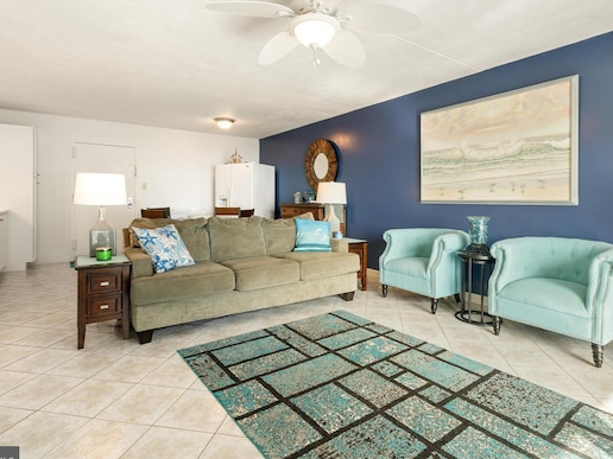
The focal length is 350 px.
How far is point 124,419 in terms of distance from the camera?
69.2 inches

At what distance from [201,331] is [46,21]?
2.60 m

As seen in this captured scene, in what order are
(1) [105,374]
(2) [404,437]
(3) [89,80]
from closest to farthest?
(2) [404,437] → (1) [105,374] → (3) [89,80]

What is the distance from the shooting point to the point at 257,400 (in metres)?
1.90

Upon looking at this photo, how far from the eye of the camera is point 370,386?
6.64 feet

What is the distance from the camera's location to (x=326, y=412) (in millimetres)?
1779

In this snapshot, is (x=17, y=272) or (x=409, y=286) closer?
(x=409, y=286)

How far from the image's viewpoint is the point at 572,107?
112 inches

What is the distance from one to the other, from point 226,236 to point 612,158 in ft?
11.0

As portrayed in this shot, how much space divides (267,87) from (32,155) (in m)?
3.70

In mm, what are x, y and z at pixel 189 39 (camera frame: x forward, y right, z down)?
(2875, -950, -1552)

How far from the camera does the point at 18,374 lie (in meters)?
2.21

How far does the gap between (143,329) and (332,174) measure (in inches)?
144

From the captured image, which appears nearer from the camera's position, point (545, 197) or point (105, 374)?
point (105, 374)

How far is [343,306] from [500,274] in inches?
58.3

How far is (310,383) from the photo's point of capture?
2055 mm

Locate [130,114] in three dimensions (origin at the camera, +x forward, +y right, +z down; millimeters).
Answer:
(5479, -2704, -1776)

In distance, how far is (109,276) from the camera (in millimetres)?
2625

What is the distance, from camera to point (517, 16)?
2.40 meters

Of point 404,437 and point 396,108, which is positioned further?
point 396,108

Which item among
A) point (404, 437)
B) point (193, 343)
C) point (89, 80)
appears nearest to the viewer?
point (404, 437)

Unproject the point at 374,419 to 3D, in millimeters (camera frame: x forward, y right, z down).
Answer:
(1714, 331, 911)

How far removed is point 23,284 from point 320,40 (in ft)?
15.2
